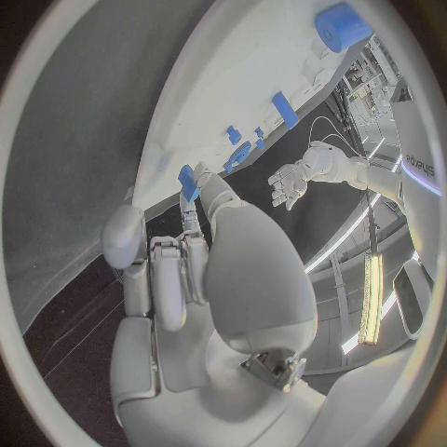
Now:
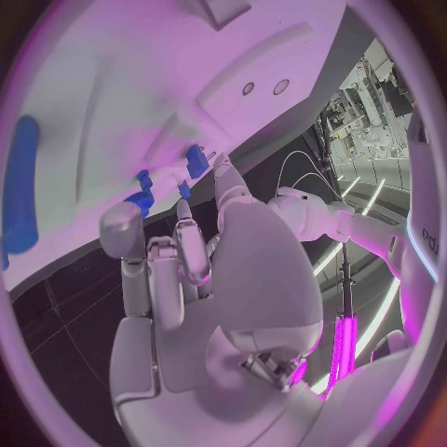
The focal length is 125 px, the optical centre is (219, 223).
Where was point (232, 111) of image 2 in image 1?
[297, 100]
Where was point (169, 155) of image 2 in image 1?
[272, 120]
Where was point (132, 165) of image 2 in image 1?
[260, 122]
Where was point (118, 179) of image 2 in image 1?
[251, 129]
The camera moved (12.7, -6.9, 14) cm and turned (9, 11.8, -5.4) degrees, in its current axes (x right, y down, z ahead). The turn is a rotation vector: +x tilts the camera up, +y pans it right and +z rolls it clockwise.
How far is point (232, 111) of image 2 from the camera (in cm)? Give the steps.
Same point in image 1: (297, 100)
Lens distortion: too large to triangulate
Depth ≈ 10.7 cm
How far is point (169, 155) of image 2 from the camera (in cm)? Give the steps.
Same point in image 1: (272, 120)
Lens distortion: too large to triangulate
Depth ≈ 11.7 cm
